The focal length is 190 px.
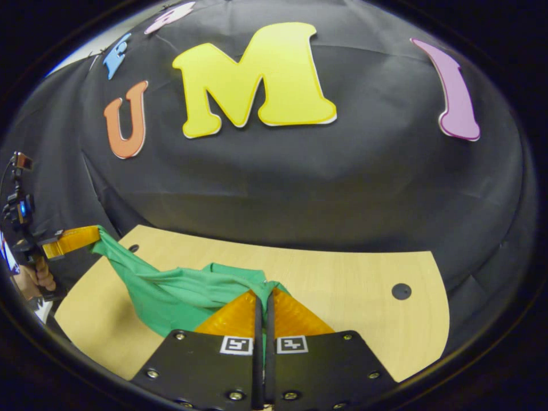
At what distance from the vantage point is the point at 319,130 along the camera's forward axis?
30.7 cm

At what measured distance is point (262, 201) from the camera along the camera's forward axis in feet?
1.40

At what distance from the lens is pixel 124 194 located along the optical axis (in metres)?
0.56

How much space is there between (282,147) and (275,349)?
351mm

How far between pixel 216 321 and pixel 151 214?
0.67m

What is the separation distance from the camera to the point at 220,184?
1.407ft

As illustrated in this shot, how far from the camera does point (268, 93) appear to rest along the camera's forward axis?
0.29m

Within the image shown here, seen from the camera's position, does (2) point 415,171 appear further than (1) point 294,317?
Yes

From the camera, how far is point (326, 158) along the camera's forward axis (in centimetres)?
33.1

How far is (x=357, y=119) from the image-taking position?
0.895 feet

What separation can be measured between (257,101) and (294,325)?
1.255 feet

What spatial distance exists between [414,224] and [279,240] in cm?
36.8

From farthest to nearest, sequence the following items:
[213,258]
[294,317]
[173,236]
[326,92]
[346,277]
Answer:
[173,236] > [213,258] > [346,277] > [326,92] > [294,317]

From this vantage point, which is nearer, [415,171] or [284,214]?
[415,171]

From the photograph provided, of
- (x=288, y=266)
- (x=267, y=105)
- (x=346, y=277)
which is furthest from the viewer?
(x=288, y=266)

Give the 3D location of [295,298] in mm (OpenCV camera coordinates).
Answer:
(50, 224, 341)

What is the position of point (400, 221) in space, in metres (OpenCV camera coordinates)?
(0.305, 0.041, 0.362)

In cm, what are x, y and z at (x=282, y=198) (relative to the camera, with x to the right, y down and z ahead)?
(2.0, -1.7, 40.9)

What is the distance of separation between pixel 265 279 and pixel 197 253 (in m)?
0.23

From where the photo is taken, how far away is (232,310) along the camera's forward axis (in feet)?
0.31

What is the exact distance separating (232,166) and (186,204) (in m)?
0.22

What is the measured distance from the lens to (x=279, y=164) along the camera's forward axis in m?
0.36
